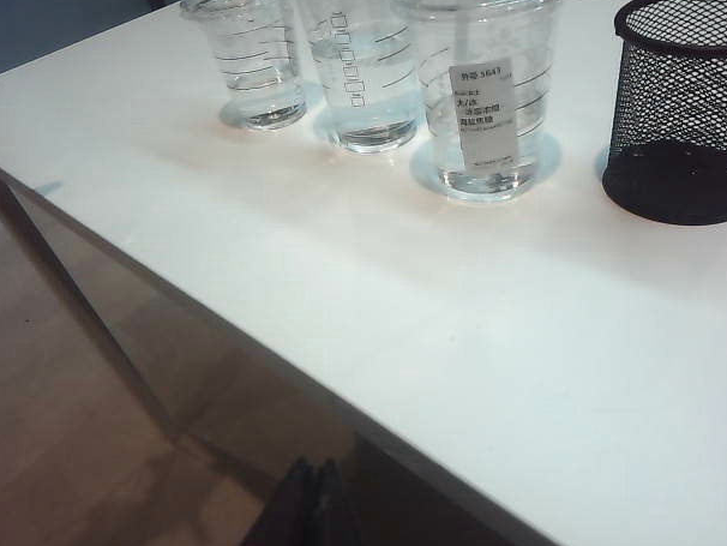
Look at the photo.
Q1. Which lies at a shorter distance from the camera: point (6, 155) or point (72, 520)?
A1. point (6, 155)

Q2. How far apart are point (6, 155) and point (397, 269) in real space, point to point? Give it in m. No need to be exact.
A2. 0.45

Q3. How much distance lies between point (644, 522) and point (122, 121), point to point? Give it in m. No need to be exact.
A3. 0.55

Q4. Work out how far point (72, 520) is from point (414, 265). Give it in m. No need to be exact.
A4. 1.12

